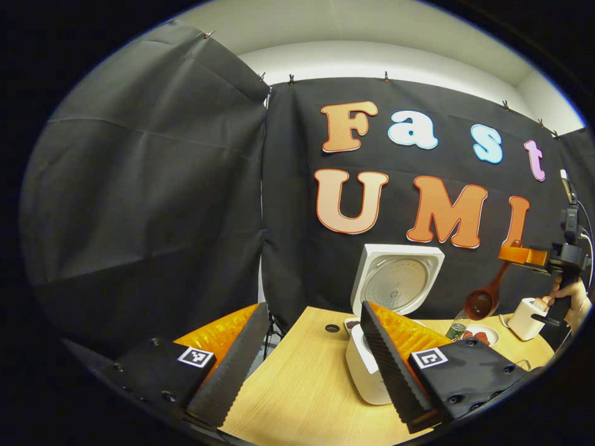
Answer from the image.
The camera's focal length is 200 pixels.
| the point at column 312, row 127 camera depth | 35 in. |
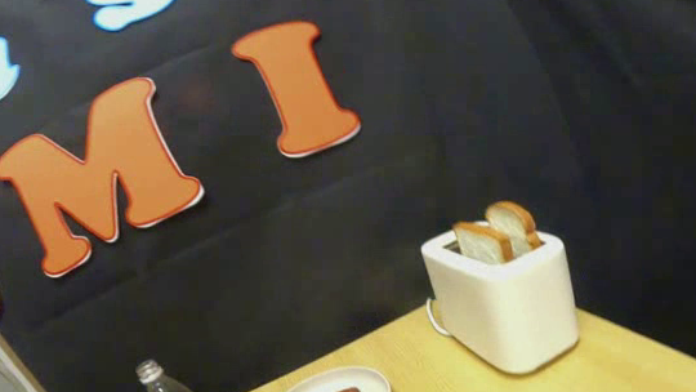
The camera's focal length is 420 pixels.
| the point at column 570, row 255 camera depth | 35 in. |
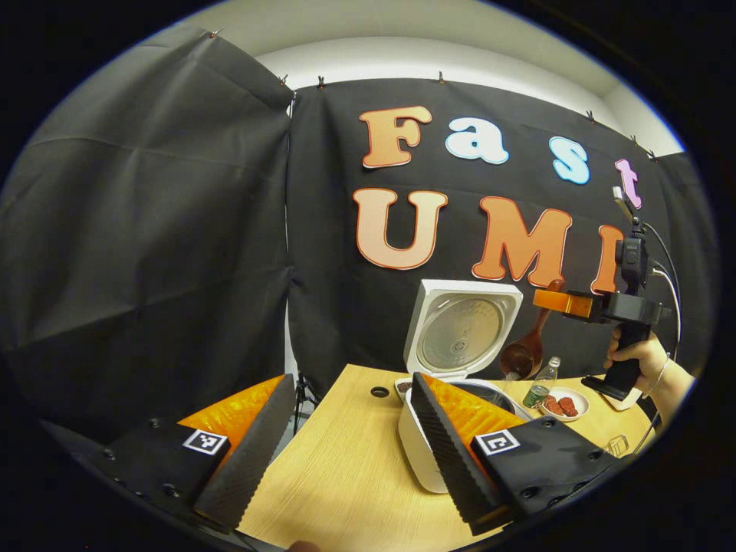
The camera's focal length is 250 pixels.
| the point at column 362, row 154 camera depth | 33 in. |
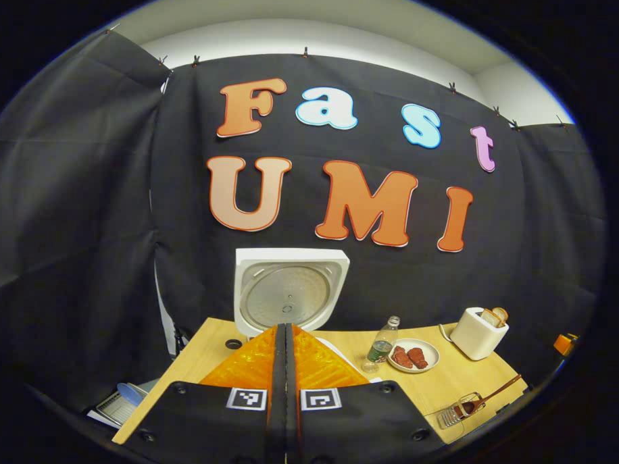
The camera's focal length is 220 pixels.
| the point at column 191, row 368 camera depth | 17 in. |
